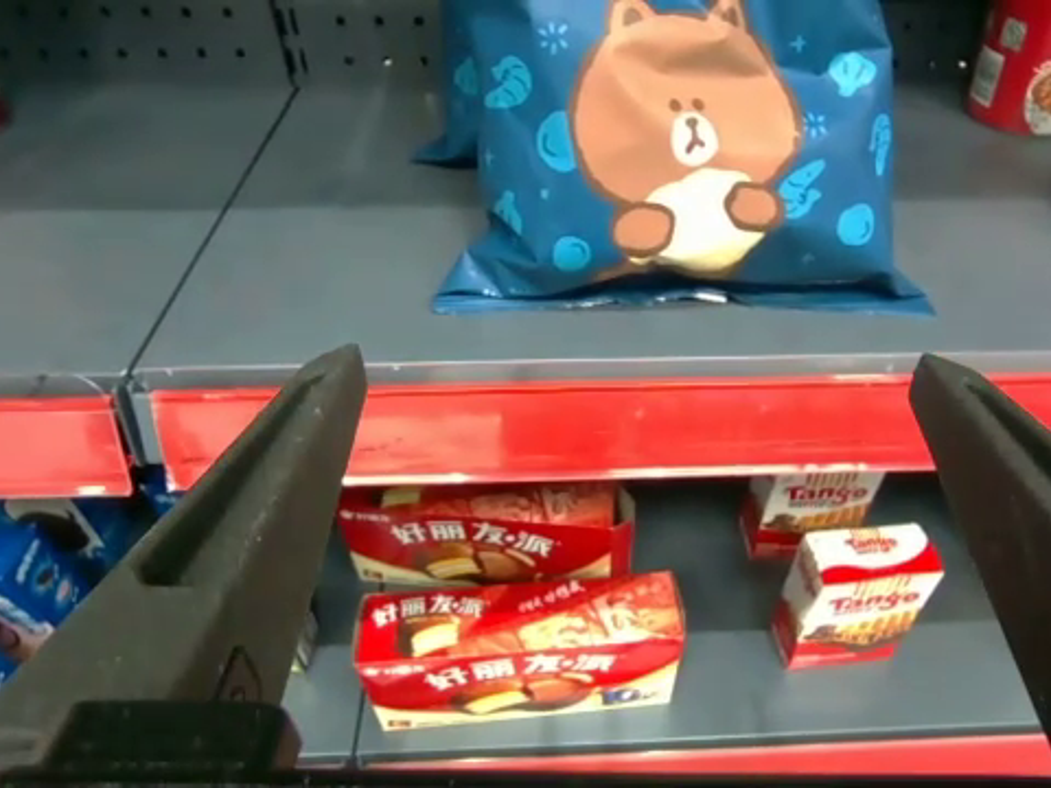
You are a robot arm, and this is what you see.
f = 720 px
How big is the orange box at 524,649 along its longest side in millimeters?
245 mm
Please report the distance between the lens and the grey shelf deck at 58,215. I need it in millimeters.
358 mm
